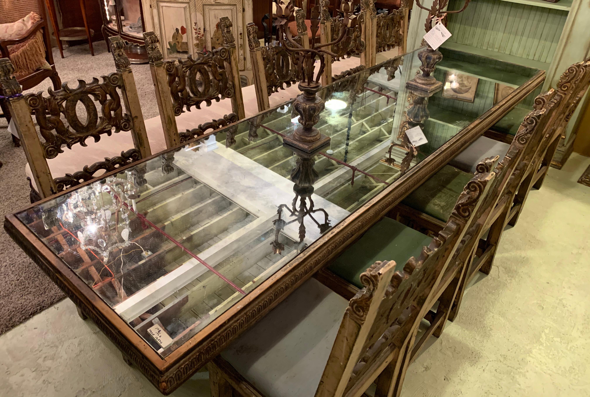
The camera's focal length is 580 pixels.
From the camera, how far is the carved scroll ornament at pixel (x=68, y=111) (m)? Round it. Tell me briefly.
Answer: The depth is 2.0 m.
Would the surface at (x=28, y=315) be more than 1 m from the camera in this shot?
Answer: yes
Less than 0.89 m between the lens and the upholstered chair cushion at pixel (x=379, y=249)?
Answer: no
